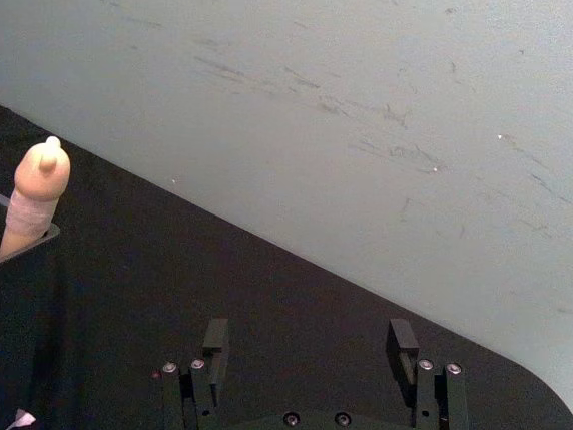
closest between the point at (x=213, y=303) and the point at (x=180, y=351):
the point at (x=180, y=351)
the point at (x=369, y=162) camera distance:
16 inches
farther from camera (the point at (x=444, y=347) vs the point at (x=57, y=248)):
the point at (x=444, y=347)
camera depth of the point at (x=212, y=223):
18 inches
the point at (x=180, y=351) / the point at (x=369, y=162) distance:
10 inches
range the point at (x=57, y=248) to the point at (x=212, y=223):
6 inches
